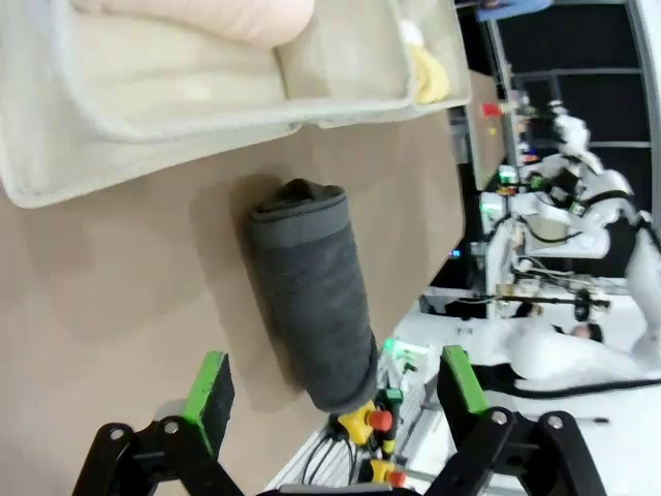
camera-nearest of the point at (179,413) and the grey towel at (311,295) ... The point at (179,413).
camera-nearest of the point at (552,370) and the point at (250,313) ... The point at (250,313).
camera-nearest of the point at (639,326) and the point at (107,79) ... The point at (107,79).
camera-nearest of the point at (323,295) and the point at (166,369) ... The point at (166,369).
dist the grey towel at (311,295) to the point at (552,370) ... 64.1 cm.
